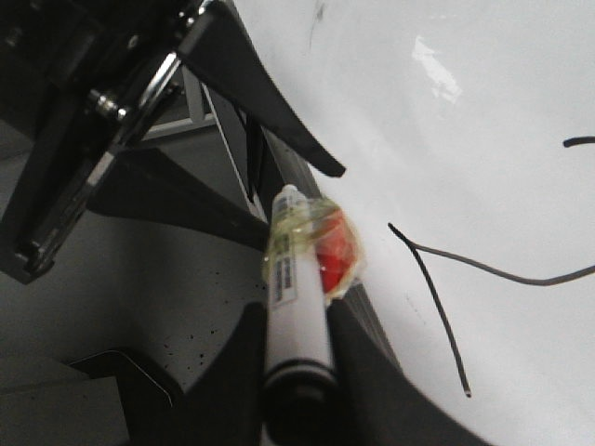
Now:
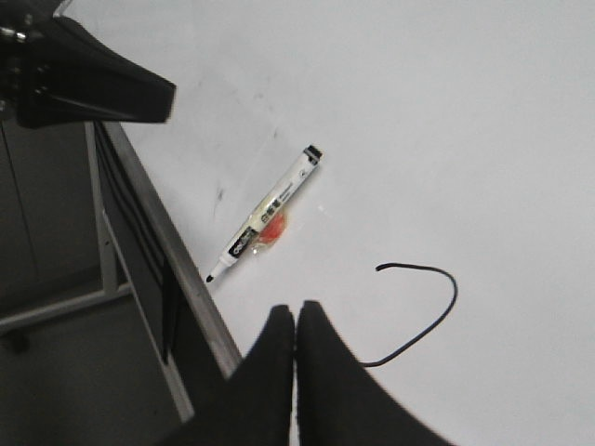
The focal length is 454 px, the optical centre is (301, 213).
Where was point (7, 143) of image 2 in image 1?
out of view
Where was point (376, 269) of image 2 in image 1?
[565, 145]
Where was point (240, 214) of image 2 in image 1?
[347, 37]
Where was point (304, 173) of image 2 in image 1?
out of view
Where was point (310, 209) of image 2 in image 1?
[459, 38]
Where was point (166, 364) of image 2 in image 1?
[252, 202]
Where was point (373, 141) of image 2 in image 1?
out of view
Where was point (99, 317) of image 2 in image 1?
[189, 145]
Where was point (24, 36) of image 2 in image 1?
out of view
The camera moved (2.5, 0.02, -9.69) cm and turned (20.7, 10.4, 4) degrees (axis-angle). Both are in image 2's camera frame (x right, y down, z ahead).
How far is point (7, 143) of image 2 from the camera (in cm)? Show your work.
Same point in image 1: out of view, so can't triangulate
Depth: about 93.3 cm
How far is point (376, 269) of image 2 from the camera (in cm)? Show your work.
Same point in image 1: (565, 145)
Lens distortion: small
Corrected for the turn = (565, 145) rotated by (-20.7, -10.4, -4) degrees = (465, 296)
Shift in x = 465 - 376 = 89 px
Pixels from centre = 465 - 301 = 164 px
Depth = (focal length * move right - pixels from centre * move ahead) / shift = (454 * 2.5 - 164 * (-9.69)) / 89 = (1135 - (-1589.16)) / 89 = 2724.16 / 89 = 30.6 cm
